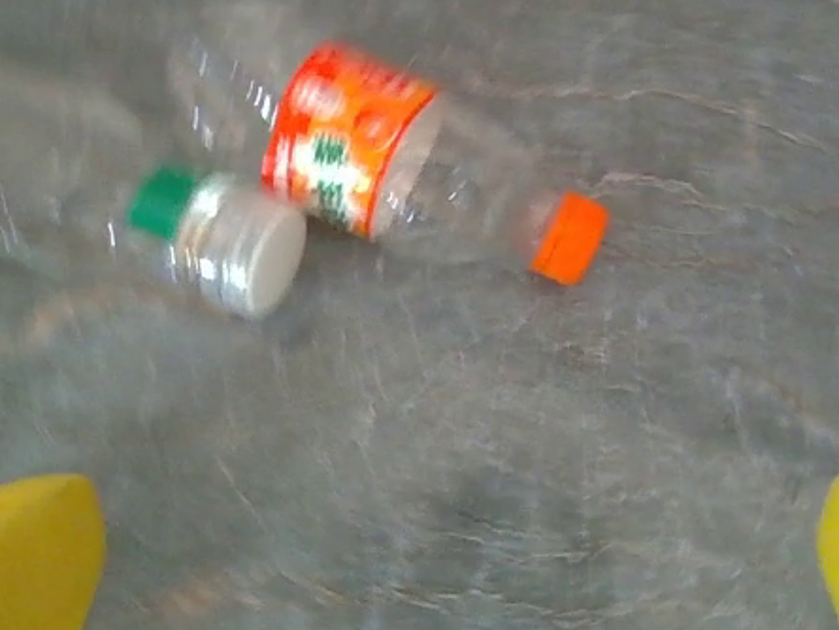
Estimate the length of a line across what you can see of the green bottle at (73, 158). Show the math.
True size: about 8.1 cm
Edges: (40, 271), (95, 83)
Apparent size = sqrt((95 - 40)^2 + (271 - 83)^2) = 196 px
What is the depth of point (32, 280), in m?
0.276
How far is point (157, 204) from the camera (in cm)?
23.2
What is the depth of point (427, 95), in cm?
24.6
